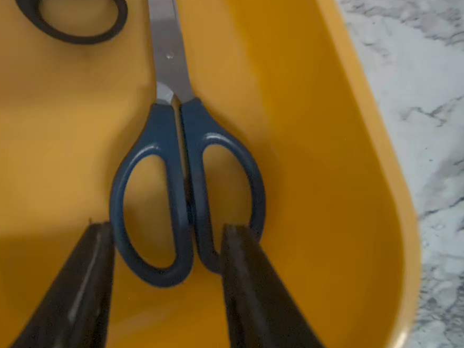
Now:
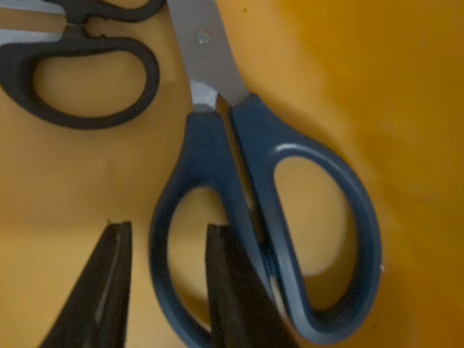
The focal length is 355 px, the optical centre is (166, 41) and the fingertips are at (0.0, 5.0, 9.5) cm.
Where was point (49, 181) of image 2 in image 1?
[42, 78]
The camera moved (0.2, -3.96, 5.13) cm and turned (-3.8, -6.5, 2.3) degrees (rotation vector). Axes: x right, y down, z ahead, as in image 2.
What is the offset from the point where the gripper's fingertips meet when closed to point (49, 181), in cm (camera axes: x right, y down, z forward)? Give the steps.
Match in image 1: (42, 78)
Lens distortion: small
Without the rotation = (42, 78) rotated by (3.8, 6.5, -2.3) degrees = (87, 57)
Disparity in y = 57 - 181 = -124 px
Pixels from centre = 57 - 41 = 16 px
Depth = (focal length * move down - pixels from centre * move ahead) / disparity = (355 * (-3.96) - 16 * 5.13) / (-124) = (-1405.8 - 82.08) / (-124) = -1487.88 / (-124) = 12.0 cm
Right of the camera ~ -3.9 cm
Down from the camera ~ 4.4 cm
Offset = (right, down, depth) - fingertips = (-3.9, 4.4, 12.0) - (0.0, 5.0, 9.5) = (-3.9, -0.6, 2.5) cm
Is that point where the fingertips would close? no
